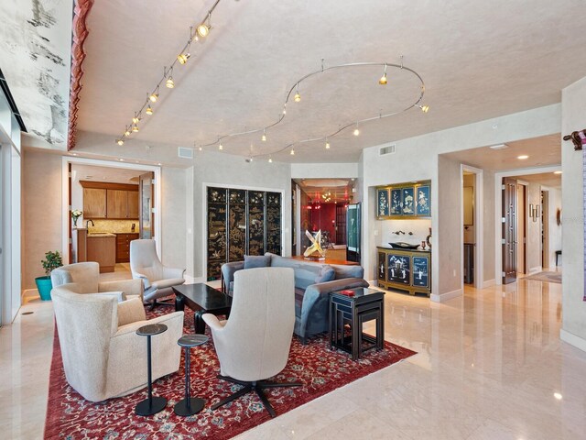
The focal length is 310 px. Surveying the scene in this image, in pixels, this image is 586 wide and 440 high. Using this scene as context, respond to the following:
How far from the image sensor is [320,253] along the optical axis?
589 cm

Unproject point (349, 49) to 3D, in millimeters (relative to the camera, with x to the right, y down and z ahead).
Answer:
(539, -1625, 2953)

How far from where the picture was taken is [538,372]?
2.96m

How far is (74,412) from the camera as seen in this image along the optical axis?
2344 mm

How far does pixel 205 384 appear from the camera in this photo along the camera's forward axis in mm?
2713

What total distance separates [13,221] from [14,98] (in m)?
2.06

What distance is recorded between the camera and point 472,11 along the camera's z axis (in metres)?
2.42

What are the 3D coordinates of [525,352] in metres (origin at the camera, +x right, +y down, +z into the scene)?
(2.56, 1.46, 3.41)

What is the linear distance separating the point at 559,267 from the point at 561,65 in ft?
28.8

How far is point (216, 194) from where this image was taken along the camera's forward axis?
7.37 metres

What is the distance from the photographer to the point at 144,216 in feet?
24.5

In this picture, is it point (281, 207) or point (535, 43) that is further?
point (281, 207)

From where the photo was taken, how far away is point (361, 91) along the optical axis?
12.7 feet

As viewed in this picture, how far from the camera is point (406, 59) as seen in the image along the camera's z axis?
3129mm

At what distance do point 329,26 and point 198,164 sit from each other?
5.11 meters

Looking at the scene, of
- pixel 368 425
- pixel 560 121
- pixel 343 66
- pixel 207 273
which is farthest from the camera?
pixel 207 273

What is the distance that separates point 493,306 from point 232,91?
538 centimetres

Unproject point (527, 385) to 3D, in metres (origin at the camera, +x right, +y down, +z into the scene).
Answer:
(2.08, 1.46, 2.73)

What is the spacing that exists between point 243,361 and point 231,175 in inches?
226

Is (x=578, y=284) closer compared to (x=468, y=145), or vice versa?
(x=578, y=284)

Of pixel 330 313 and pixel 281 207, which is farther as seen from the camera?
pixel 281 207

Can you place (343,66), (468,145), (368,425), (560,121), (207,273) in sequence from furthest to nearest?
(207,273) → (468,145) → (560,121) → (343,66) → (368,425)

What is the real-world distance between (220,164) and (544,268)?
9.80 meters
